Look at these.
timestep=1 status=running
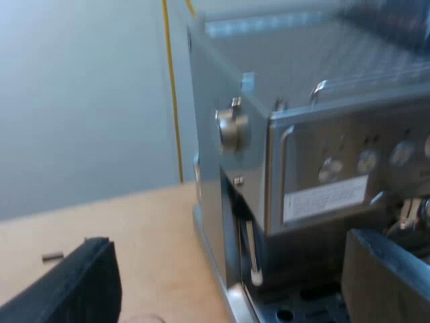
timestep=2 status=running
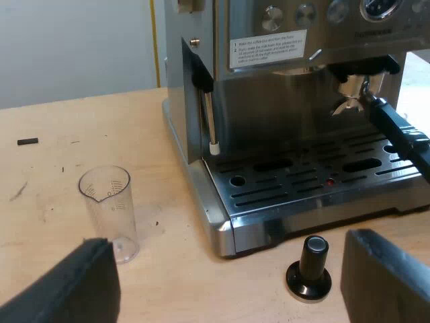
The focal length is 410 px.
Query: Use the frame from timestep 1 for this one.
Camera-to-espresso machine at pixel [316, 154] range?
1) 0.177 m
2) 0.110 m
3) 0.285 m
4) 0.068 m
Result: 3)
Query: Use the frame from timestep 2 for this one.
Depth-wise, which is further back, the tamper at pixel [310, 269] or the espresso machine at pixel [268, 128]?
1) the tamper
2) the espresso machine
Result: 2)
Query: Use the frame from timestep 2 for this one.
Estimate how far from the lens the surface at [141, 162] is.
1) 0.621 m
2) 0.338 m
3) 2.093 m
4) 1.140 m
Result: 1)
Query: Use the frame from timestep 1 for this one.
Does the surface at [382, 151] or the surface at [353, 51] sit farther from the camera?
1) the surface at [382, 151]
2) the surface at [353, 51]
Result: 2)
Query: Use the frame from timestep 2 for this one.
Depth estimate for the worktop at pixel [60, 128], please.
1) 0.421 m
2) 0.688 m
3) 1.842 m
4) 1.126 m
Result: 2)
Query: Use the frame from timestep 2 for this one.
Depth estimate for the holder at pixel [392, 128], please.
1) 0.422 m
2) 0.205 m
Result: 1)
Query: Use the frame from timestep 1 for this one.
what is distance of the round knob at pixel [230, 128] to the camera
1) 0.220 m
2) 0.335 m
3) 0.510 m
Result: 2)
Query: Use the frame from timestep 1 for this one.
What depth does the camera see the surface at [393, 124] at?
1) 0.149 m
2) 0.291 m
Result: 2)
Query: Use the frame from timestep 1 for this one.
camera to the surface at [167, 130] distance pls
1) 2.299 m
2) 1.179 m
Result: 2)
